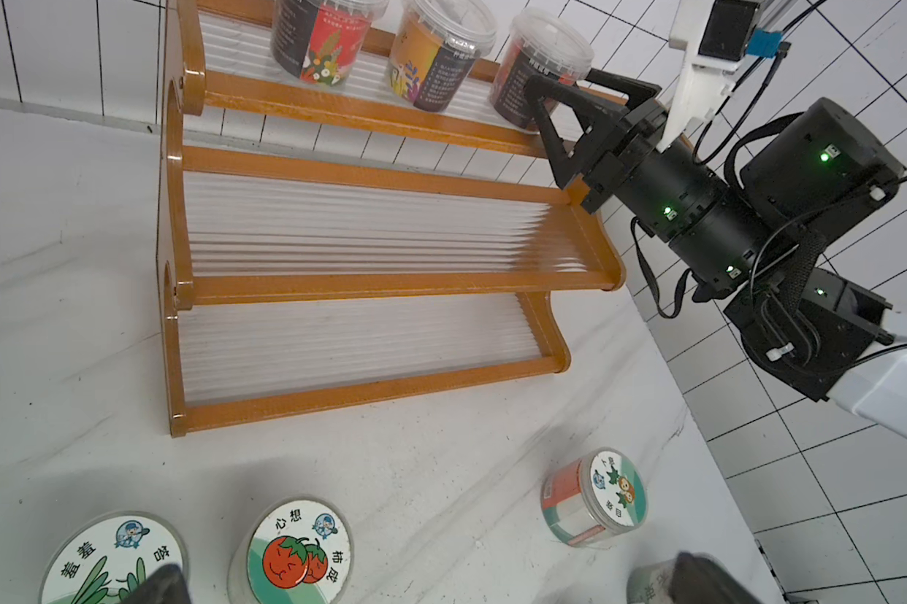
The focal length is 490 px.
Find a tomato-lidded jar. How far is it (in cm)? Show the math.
Position in the image: (296, 562)
Edge pixels: (250, 534), (335, 601)
Apparent size = sqrt((335 - 250)**2 + (601 - 534)**2) = 108 px
Real size ~ 7.6 cm
Distance from the camera = focal length * real size / apparent size = 490 * 7.6 / 108 = 34.5 cm
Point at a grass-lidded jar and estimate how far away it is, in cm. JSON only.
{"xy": [110, 581], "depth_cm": 30.4}
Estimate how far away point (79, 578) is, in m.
0.298
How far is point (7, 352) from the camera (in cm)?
41.4
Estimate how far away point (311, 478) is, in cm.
47.4
